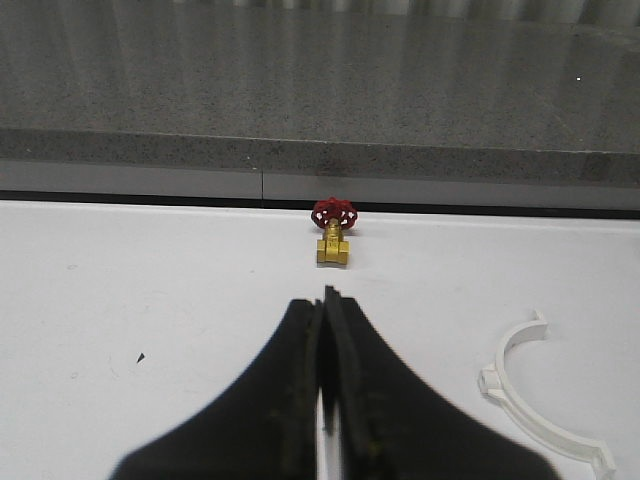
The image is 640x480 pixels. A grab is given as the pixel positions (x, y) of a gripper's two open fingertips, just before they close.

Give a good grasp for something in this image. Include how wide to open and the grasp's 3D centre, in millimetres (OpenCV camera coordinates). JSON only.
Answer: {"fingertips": [[313, 237], [351, 237]], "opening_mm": 42, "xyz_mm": [13, 22, 544]}

